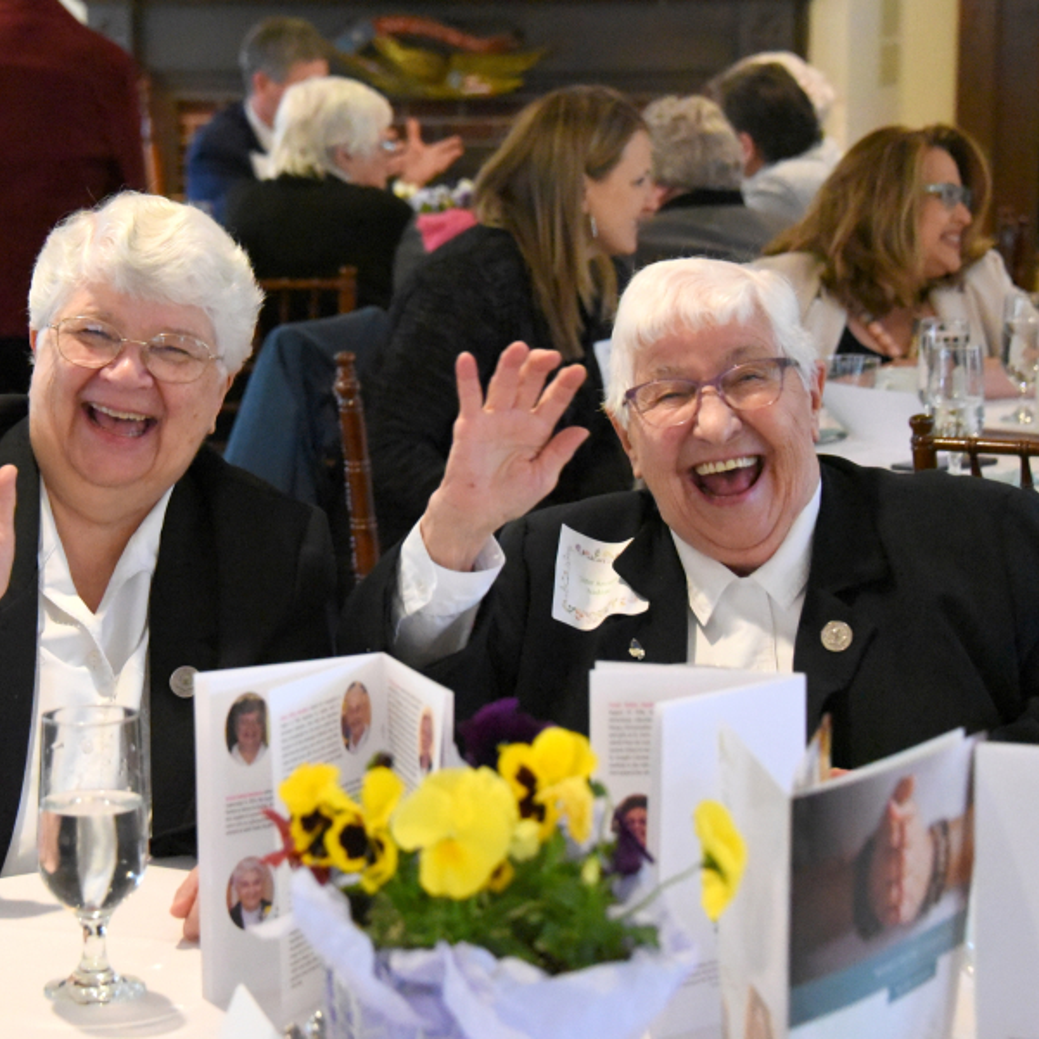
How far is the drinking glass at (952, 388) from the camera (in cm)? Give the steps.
Opposite edges: (955, 339), (955, 437)
Physical size ≈ 19.1 cm
Size in the image = 437 - 339 = 98 px
Focal length ≈ 1570 px
Depth = focal length × physical size / size in the image = 1570 × 19.1 / 98 = 306.0 cm
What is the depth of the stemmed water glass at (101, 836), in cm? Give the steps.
Opposite edges: (96, 704), (90, 1004)
Physical size ≈ 21.6 cm
Size in the image = √((96 - 90)² + (1004 - 704)²) = 300 px
Depth = focal length × physical size / size in the image = 1570 × 21.6 / 300 = 113.0 cm
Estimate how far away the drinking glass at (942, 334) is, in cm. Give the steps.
Opposite edges: (934, 316), (928, 406)
Physical size ≈ 18.4 cm
Size in the image = √((934 - 928)² + (406 - 316)²) = 90 px
Depth = focal length × physical size / size in the image = 1570 × 18.4 / 90 = 321.0 cm
